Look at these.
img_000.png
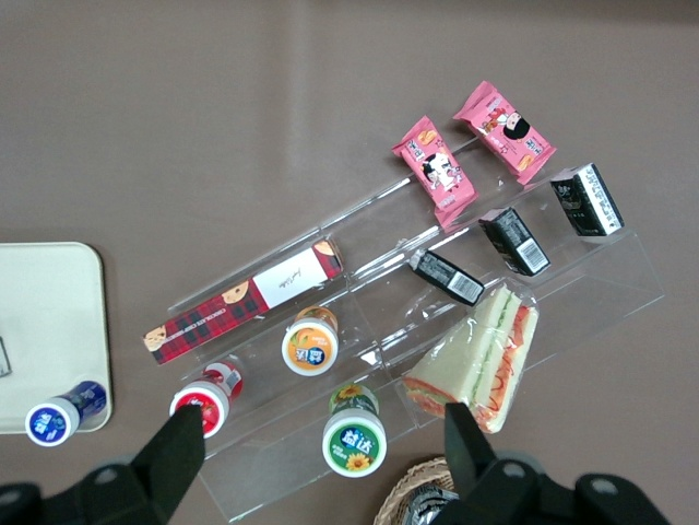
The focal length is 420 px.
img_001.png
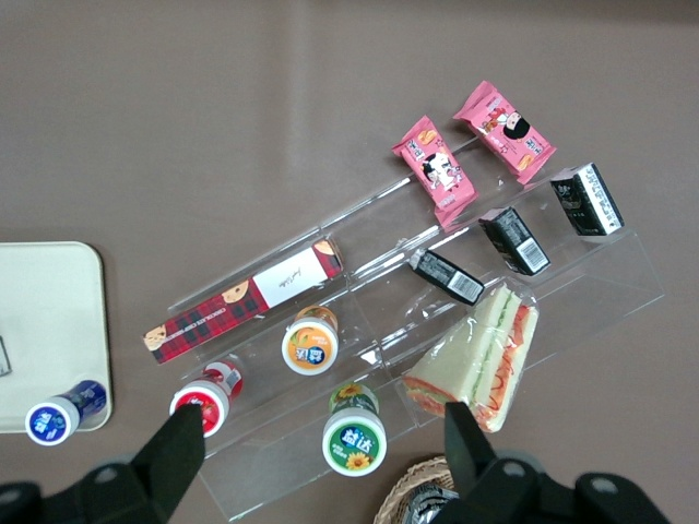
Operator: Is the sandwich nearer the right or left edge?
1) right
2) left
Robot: 1)
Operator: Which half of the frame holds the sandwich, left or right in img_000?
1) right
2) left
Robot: 1)
